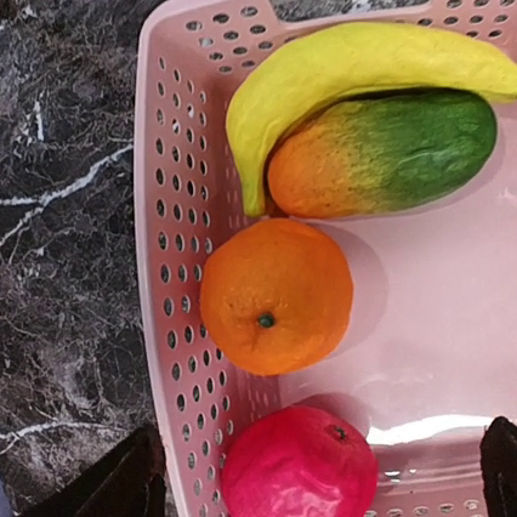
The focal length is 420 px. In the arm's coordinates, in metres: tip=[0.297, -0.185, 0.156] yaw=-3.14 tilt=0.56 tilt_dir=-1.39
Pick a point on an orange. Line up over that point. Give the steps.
Orange: at (278, 289)
Where the gripper would land: (350, 353)
Error right in the image ≈ -0.026 m
Error up in the image ≈ 0.038 m
Image right, in the arm's axes = (cos(yaw), sin(yaw)) = (cos(-3.14), sin(-3.14)) = (-1.000, -0.002)
Image up, in the arm's axes = (-sin(yaw), cos(yaw)) = (0.002, -1.000)
Move = error right × image right + error up × image up = -0.026 × (-1.000, -0.002) + 0.038 × (0.002, -1.000) = (0.026, -0.038) m
Target = tip + move = (0.297, -0.185) + (0.026, -0.038) = (0.323, -0.223) m
Length of the move = √(0.026² + (-0.038)²) = 0.046 m
Lined up to begin with (within 0.02 m)? 0.046 ≥ 0.02, so no
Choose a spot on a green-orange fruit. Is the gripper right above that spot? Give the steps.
Green-orange fruit: at (391, 152)
Where the gripper would land: (350, 353)
Error right in the image ≈ 0.023 m
Error up in the image ≈ 0.098 m
Image right, in the arm's axes = (cos(yaw), sin(yaw)) = (cos(-3.14), sin(-3.14)) = (-1.000, -0.002)
Image up, in the arm's axes = (-sin(yaw), cos(yaw)) = (0.002, -1.000)
Move = error right × image right + error up × image up = 0.023 × (-1.000, -0.002) + 0.098 × (0.002, -1.000) = (-0.023, -0.098) m
Target = tip + move = (0.297, -0.185) + (-0.023, -0.098) = (0.274, -0.283) m
Length of the move = √((-0.023)² + (-0.098)²) = 0.101 m
Lined up (within 0.02 m)? 0.101 ≥ 0.02, so no
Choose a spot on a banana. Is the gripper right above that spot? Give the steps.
Banana: at (345, 61)
Where the gripper would land: (350, 353)
Error right in the image ≈ 0.005 m
Error up in the image ≈ 0.137 m
Image right, in the arm's axes = (cos(yaw), sin(yaw)) = (cos(-3.14), sin(-3.14)) = (-1.000, -0.002)
Image up, in the arm's axes = (-sin(yaw), cos(yaw)) = (0.002, -1.000)
Move = error right × image right + error up × image up = 0.005 × (-1.000, -0.002) + 0.137 × (0.002, -1.000) = (-0.005, -0.137) m
Target = tip + move = (0.297, -0.185) + (-0.005, -0.137) = (0.292, -0.322) m
Length of the move = √((-0.005)² + (-0.137)²) = 0.137 m
Lined up (within 0.02 m)? 0.137 ≥ 0.02, so no
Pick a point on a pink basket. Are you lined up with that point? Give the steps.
Pink basket: at (501, 301)
Where the gripper would land: (350, 353)
Error right in the image ≈ 0.087 m
Error up in the image ≈ 0.026 m
Image right, in the arm's axes = (cos(yaw), sin(yaw)) = (cos(-3.14), sin(-3.14)) = (-1.000, -0.002)
Image up, in the arm's axes = (-sin(yaw), cos(yaw)) = (0.002, -1.000)
Move = error right × image right + error up × image up = 0.087 × (-1.000, -0.002) + 0.026 × (0.002, -1.000) = (-0.087, -0.026) m
Target = tip + move = (0.297, -0.185) + (-0.087, -0.026) = (0.210, -0.211) m
Length of the move = √((-0.087)² + (-0.026)²) = 0.091 m
Lined up (within 0.02 m)? 0.091 ≥ 0.02, so no
